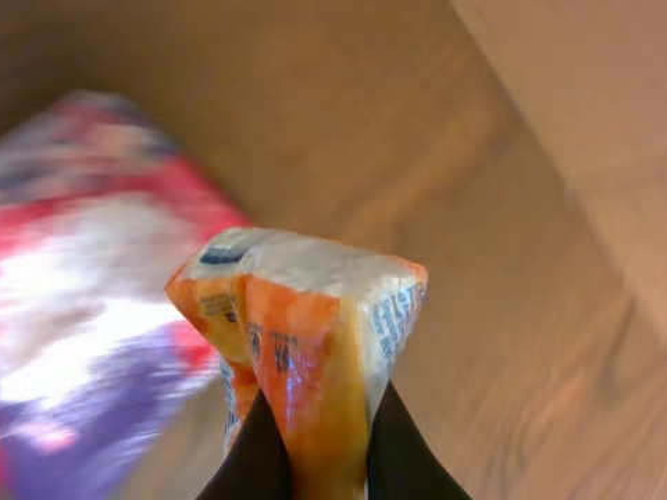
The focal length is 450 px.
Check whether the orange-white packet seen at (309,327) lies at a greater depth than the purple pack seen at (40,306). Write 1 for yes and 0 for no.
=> 0
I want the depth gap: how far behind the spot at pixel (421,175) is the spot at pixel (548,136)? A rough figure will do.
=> 0.06m, approximately.
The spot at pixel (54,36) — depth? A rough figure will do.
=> It's about 0.22m away.
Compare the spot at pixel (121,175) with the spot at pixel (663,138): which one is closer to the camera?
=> The spot at pixel (121,175), I think.
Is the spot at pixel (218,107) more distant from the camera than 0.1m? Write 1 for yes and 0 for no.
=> 1
